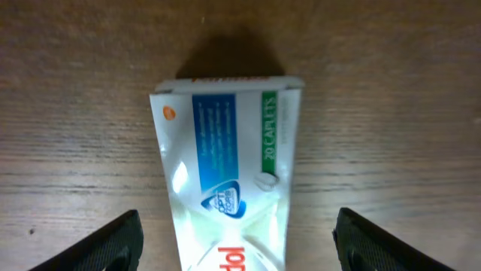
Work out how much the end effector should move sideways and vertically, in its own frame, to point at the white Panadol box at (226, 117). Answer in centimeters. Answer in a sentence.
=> The alignment correction needed for the white Panadol box at (226, 117) in the gripper frame is 0.4 cm to the left and 4.1 cm up.
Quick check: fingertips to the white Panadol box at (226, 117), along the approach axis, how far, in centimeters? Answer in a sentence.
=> Along the tool axis, the white Panadol box at (226, 117) sits beyond the tool tip by 0.6 cm.
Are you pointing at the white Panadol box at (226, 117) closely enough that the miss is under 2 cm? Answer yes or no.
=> no
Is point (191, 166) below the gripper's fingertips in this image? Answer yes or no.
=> No.
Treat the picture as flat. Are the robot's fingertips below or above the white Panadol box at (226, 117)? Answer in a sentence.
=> In the picture, the robot's fingertips are below the white Panadol box at (226, 117).
